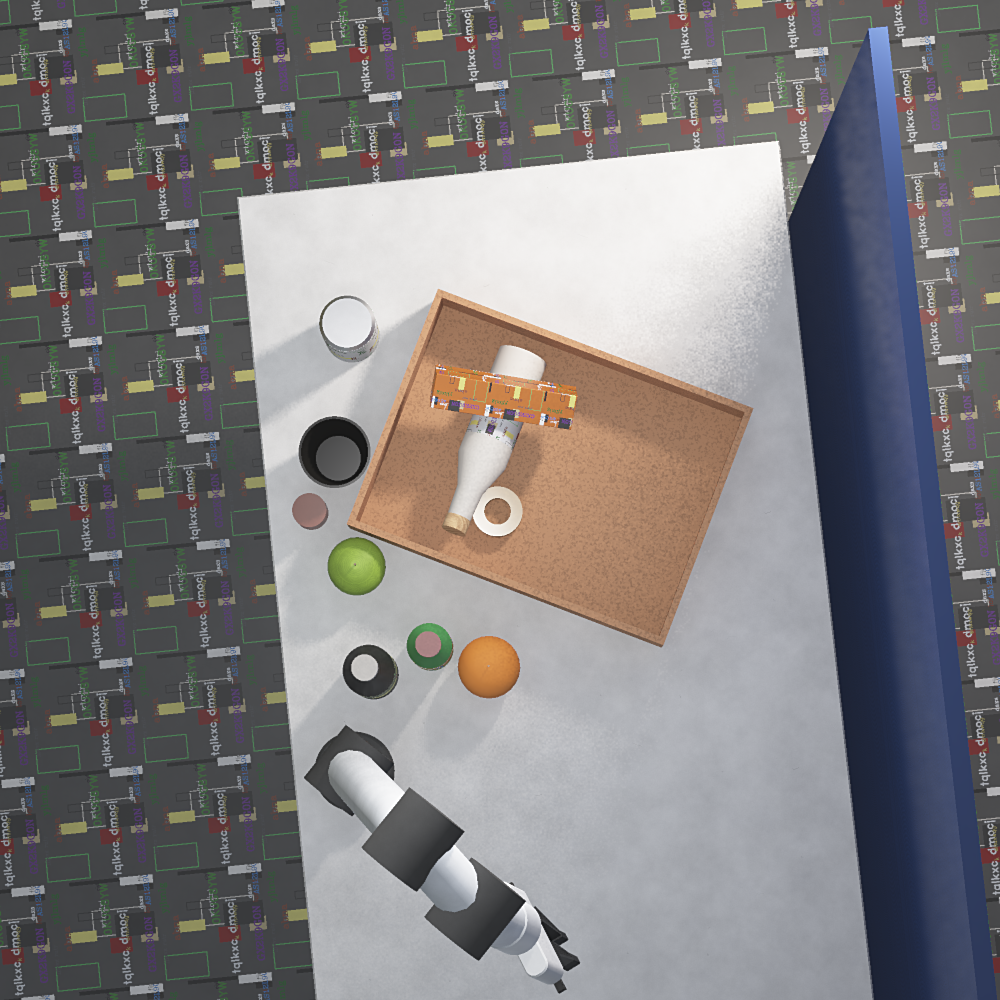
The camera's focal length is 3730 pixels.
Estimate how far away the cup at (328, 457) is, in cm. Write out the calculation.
Physical size ≈ 8.5 cm
Endpoints: (309, 477), (359, 427)
Size in the image = √((359 - 309)² + (477 - 427)²) = 71 px
Distance = focal length × physical size / size in the image = 3730 × 8.5 / 71 = 446.5 cm
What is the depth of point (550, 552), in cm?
447.6
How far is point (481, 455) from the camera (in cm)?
440.2
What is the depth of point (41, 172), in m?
5.415
